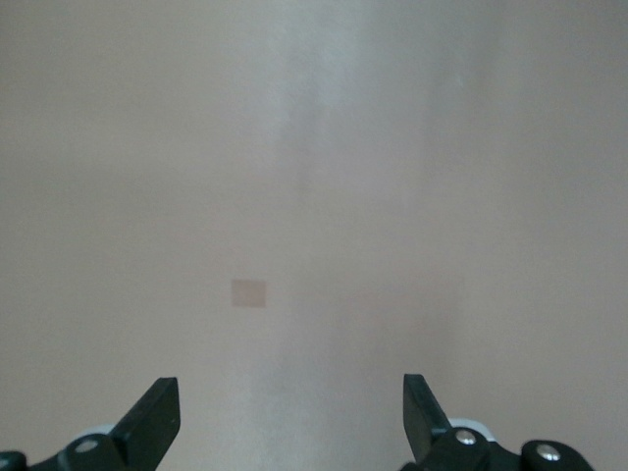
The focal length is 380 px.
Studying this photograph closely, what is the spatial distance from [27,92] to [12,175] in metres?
0.069

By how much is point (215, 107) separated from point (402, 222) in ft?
0.571

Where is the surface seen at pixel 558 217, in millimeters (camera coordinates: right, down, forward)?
(189, -18, 295)

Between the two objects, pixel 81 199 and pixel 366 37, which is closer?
pixel 366 37

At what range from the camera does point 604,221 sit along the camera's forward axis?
29.3 centimetres

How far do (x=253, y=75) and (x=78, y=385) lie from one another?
0.981ft

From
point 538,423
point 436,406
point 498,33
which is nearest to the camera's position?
point 436,406

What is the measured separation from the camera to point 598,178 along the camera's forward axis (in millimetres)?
291

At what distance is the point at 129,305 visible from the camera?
31.7cm

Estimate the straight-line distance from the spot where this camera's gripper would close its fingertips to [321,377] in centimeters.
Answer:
15.9

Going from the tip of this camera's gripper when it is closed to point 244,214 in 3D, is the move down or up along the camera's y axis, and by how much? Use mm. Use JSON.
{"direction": "up", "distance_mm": 83}

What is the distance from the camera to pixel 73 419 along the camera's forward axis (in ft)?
1.071

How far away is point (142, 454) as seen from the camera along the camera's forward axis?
11.9 centimetres

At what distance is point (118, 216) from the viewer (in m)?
0.311

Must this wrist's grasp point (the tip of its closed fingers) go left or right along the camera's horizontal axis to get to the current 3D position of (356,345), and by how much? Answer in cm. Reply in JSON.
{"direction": "right", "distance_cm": 4.3}

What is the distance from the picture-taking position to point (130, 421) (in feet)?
0.386

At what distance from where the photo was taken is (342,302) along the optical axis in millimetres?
308

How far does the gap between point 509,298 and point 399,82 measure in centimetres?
19.1

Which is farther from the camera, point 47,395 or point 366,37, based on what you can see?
point 47,395

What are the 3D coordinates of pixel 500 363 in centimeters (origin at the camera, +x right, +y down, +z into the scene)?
(14.9, 10.0, 30.6)

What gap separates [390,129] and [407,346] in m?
0.174

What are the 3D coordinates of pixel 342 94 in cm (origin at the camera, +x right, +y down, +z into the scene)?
(2.0, -11.3, 29.5)

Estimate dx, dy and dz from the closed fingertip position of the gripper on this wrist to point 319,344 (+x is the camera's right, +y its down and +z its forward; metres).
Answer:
(0.012, 0.024, 0.148)

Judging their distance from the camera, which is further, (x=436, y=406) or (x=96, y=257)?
(x=96, y=257)

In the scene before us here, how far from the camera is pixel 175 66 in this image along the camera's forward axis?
299 millimetres

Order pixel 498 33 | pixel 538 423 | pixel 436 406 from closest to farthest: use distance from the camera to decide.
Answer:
pixel 436 406 → pixel 498 33 → pixel 538 423

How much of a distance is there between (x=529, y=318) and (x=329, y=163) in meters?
0.202
